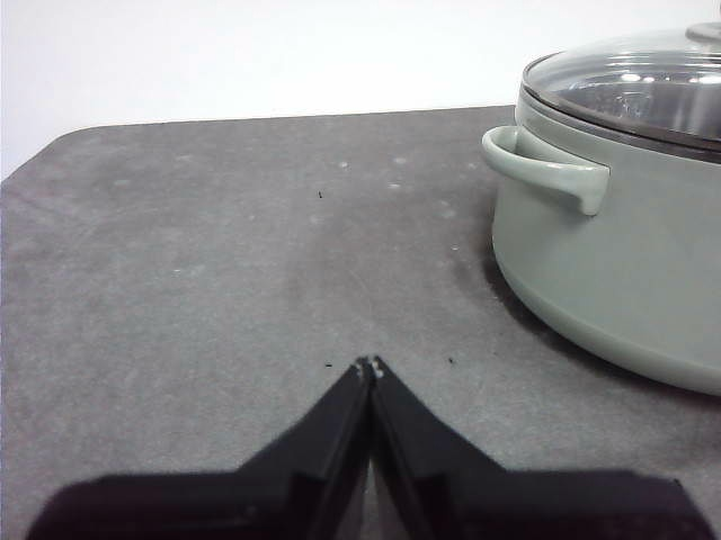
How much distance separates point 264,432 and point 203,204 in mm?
295

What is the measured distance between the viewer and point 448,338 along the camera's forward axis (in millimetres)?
322

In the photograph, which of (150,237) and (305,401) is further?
(150,237)

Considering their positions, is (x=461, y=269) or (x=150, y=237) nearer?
(x=461, y=269)

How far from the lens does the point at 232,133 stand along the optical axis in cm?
67.8

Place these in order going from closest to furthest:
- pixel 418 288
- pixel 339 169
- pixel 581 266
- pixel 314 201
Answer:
pixel 581 266 → pixel 418 288 → pixel 314 201 → pixel 339 169

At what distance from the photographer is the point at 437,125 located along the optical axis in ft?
2.240

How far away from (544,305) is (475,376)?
2.28 inches

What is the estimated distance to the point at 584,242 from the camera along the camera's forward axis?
0.260 meters

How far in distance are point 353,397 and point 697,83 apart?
39.3 centimetres

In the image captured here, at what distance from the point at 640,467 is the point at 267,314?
231 mm

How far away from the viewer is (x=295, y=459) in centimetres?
8.2

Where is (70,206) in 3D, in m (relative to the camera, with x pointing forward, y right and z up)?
(0.495, -0.287, 0.062)

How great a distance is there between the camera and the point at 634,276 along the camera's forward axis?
0.246 metres

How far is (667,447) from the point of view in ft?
0.820

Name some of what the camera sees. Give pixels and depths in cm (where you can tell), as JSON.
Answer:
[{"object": "glass lid", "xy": [631, 84]}, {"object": "pale green steamer", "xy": [614, 264], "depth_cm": 25.1}]

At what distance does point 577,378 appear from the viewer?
29.0 centimetres

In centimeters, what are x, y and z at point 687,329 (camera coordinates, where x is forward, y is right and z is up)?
(24.0, 14.9, -2.7)
